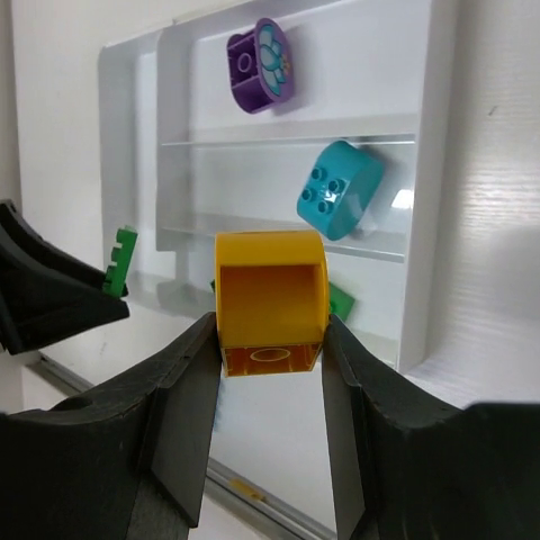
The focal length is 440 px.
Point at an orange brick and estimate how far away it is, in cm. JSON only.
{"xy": [269, 295], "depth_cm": 13.2}
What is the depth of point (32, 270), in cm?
30.7
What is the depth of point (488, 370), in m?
0.28
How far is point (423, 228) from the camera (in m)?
0.27
